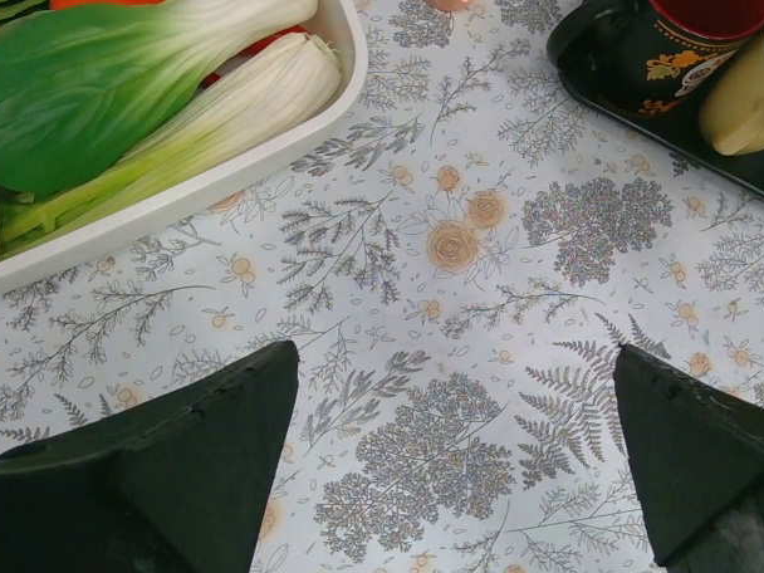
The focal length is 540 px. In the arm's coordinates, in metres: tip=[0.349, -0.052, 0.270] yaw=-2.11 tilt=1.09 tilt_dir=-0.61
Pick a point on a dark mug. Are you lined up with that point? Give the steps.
Dark mug: pixel (659, 33)
Where the gripper would land if it went straight down: (408, 385)
Gap right in the image ≈ 0.159 m
Gap up in the image ≈ 0.234 m
Image right, in the arm's axes = (cos(yaw), sin(yaw)) = (cos(-2.11), sin(-2.11)) = (-0.513, -0.858)
Image up, in the arm's axes = (-sin(yaw), cos(yaw)) = (0.858, -0.513)
Move = gap right × image right + gap up × image up = 0.159 × (-0.513, -0.858) + 0.234 × (0.858, -0.513) = (0.119, -0.256) m
New position = tip + move = (0.349, -0.052) + (0.119, -0.256) = (0.468, -0.308) m
Length of the move = √(0.119² + (-0.256)²) = 0.282 m
Lined up (within 0.02 m)? 0.282 ≥ 0.02, so no
